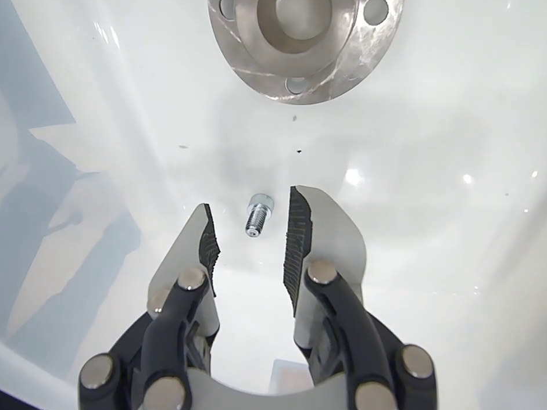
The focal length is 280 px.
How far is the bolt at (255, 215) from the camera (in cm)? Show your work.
Real size ≈ 2.3 cm
Opposite edges: (247, 235), (266, 194)
Size in pixels = √((266 − 247)² + (235 − 194)²) = 45 px
Depth = focal length × real size ÷ size in pixels = 280 × 2.3 ÷ 45 = 14.3 cm
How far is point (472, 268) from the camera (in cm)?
14.8
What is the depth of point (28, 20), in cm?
10.1
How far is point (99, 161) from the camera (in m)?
0.143
